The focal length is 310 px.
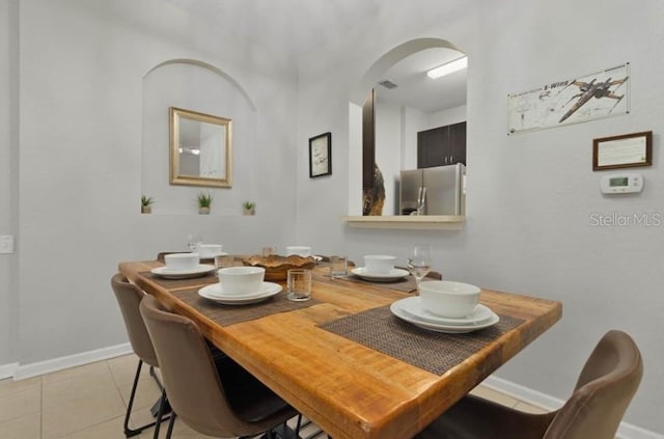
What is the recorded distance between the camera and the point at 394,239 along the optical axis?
2.56 m

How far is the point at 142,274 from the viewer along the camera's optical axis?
1.54m

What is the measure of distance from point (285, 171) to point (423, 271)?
101 inches

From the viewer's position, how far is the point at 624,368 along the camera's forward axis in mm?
558

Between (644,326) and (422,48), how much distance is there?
2.26 m

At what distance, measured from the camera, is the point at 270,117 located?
332 cm

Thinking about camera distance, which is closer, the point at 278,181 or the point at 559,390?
the point at 559,390

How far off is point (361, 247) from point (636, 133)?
191 cm

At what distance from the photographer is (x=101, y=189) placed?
2.35 metres

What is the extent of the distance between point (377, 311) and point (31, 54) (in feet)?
9.15

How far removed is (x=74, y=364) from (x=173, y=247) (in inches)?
40.6

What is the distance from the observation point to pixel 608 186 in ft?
5.12

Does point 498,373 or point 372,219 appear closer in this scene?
point 498,373

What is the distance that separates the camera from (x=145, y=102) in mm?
2604

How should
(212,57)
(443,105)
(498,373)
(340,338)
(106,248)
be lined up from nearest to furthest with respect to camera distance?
(340,338) → (498,373) → (106,248) → (212,57) → (443,105)

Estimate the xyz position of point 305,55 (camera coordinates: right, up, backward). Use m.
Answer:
(-0.29, 1.80, -3.44)

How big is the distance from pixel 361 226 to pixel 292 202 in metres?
1.03

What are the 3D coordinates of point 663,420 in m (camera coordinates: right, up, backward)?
(1.55, -0.94, -1.47)

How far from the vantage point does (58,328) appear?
7.24 feet

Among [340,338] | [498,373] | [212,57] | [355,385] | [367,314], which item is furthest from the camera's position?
[212,57]

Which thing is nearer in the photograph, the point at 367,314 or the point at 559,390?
the point at 367,314

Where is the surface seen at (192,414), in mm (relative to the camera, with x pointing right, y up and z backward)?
(-396, -554, -892)

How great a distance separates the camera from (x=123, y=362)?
2320mm
